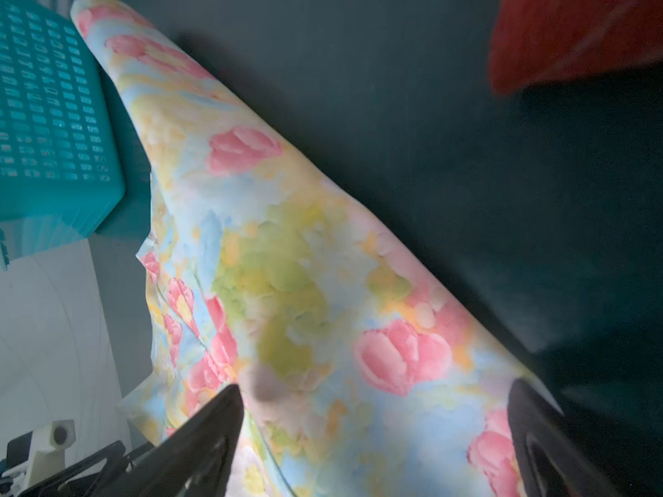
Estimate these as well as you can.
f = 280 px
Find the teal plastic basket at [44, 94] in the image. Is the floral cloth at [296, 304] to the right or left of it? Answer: Right.
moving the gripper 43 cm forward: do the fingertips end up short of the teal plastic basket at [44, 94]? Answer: No.
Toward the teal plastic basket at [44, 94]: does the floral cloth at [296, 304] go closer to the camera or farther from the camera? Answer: Farther.
